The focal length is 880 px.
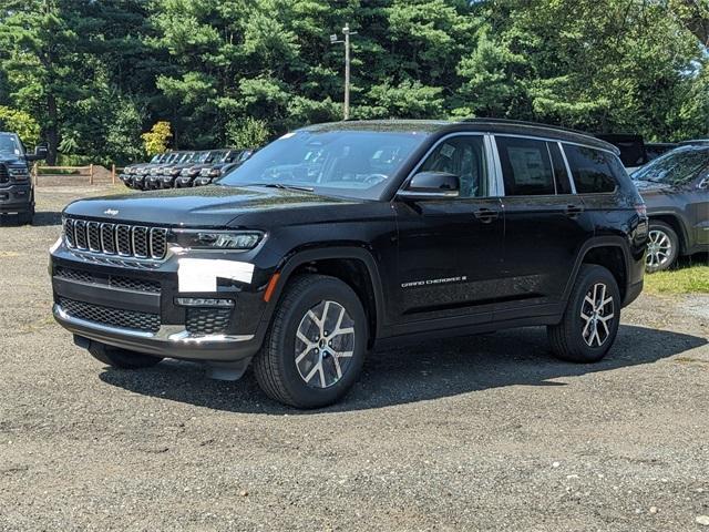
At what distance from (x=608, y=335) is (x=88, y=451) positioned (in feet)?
15.0

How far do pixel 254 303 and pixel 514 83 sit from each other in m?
48.5

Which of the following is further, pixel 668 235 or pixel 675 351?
pixel 668 235

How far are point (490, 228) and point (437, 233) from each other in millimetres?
557

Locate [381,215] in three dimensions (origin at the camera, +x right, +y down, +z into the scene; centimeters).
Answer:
(17, -32, 564)

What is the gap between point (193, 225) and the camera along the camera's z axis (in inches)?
196

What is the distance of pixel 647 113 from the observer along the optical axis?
5216 cm

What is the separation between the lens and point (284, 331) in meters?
5.13

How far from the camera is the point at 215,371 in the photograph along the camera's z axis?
5.15 m

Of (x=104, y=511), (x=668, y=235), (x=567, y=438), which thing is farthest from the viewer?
(x=668, y=235)

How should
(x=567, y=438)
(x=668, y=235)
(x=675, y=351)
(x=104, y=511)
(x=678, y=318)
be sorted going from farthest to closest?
(x=668, y=235) → (x=678, y=318) → (x=675, y=351) → (x=567, y=438) → (x=104, y=511)

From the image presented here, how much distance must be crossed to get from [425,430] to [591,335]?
8.85ft

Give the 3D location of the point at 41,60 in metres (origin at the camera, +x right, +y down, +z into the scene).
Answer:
(-19.00, -12.48, 53.28)

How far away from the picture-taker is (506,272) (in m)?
6.44

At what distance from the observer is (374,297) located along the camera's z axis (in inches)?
222

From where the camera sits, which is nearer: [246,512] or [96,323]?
[246,512]

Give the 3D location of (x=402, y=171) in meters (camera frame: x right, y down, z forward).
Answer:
(0.32, -0.64, 5.91)

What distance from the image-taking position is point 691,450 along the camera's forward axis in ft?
16.1

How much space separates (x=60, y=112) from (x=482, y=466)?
5489 centimetres

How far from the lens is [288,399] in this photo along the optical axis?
5.25 m

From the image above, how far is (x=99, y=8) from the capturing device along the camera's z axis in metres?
55.0

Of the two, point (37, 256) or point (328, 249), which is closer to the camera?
point (328, 249)

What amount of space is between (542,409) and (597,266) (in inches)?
83.7
